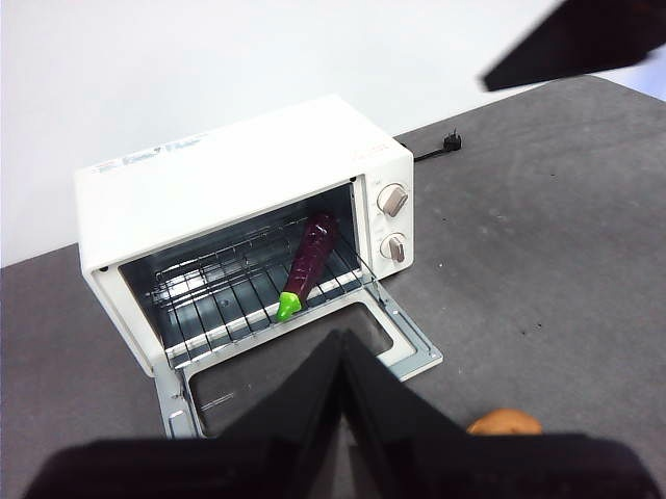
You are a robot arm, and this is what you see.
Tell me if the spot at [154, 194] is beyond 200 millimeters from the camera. Yes
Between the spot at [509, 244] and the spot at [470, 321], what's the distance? Approximately 16.4 centimeters
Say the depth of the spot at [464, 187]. Approximately 81.9 centimeters
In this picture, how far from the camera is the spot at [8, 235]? Approximately 76.8 centimeters
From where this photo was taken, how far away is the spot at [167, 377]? Approximately 52.5 centimeters
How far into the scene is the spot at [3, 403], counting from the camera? Approximately 57.9 centimeters
